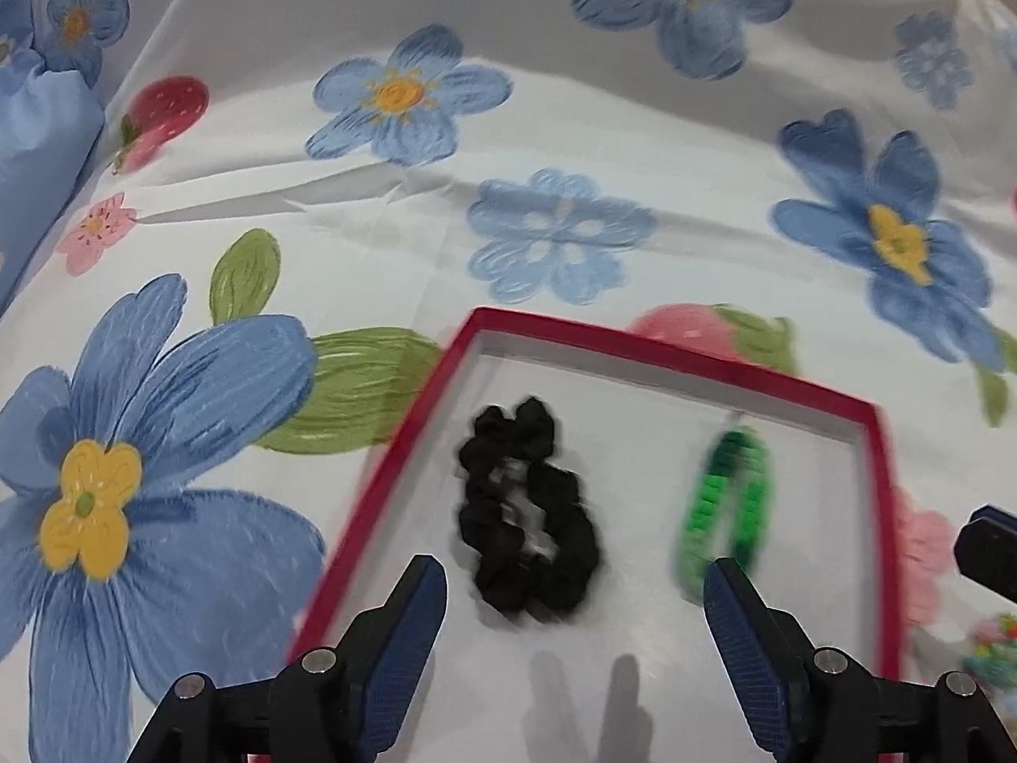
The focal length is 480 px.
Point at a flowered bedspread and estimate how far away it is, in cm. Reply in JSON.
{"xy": [777, 147], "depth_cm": 32.2}
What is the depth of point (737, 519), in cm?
19.2
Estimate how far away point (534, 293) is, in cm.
26.0
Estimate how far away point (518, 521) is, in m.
0.18
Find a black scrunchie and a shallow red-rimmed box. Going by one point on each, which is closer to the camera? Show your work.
Black scrunchie: at (512, 575), depth ~ 16.6 cm
Shallow red-rimmed box: at (638, 408), depth ~ 22.7 cm
Compare the depths: 16.6 < 22.7
Answer: black scrunchie
